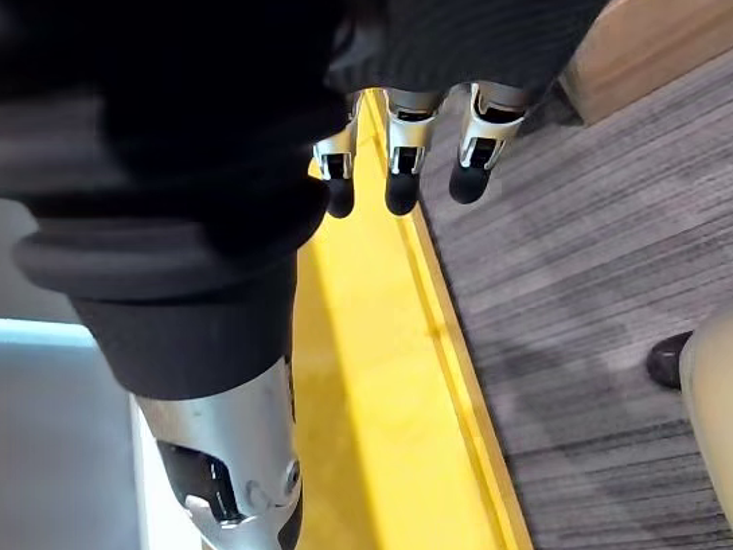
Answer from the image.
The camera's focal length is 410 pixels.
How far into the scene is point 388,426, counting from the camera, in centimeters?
Somewhere near 46.5 cm.

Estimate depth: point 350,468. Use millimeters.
It's 477 mm away.

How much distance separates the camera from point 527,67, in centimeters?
7.7 cm, roughly.

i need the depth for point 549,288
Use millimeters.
610 mm, roughly.

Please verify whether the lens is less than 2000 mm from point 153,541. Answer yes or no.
yes

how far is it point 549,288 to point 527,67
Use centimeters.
Roughly 58.5 cm in a straight line.

